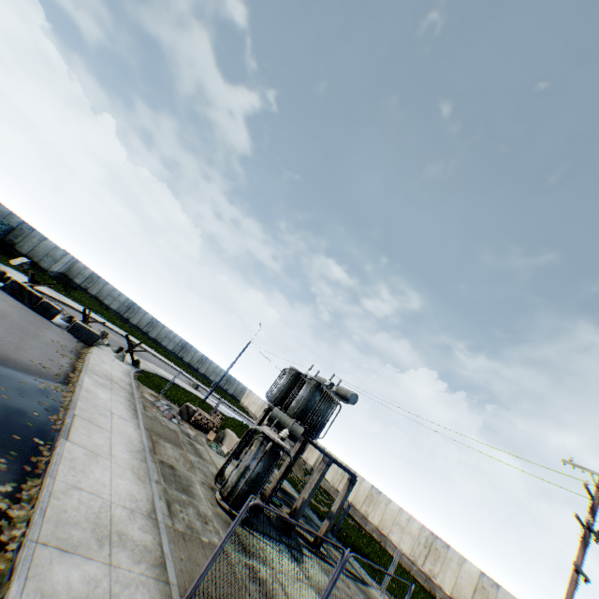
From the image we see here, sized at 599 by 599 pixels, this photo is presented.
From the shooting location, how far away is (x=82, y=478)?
7.07 m

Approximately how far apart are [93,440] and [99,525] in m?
3.52

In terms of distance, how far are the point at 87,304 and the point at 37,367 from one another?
28.4 metres

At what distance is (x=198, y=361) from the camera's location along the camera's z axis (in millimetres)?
54969

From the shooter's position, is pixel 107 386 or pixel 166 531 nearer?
pixel 166 531

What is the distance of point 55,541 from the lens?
512 cm

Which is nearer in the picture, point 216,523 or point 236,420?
point 216,523

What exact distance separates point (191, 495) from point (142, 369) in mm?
14995

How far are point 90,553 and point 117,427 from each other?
6257mm

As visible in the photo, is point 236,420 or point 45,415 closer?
point 45,415

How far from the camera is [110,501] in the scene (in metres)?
7.04

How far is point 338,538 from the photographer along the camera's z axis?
1809 centimetres

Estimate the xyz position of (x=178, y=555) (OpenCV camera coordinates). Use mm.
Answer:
(-2817, 5949, 6961)

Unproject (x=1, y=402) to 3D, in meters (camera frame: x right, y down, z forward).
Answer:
(-7.87, 2.73, 7.91)

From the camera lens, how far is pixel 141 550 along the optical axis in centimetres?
630

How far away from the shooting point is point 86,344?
19516 millimetres

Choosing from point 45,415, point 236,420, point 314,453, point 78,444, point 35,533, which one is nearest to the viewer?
point 35,533

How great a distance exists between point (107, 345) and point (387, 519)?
96.7 ft

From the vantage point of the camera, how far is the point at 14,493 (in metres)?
5.69

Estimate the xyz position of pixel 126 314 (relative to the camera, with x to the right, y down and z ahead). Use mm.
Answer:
(-27999, 2504, 48562)

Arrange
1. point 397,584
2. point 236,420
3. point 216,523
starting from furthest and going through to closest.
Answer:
point 236,420 → point 397,584 → point 216,523

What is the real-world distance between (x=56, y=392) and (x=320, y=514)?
63.0 feet

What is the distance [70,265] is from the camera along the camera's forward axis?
43.9 meters
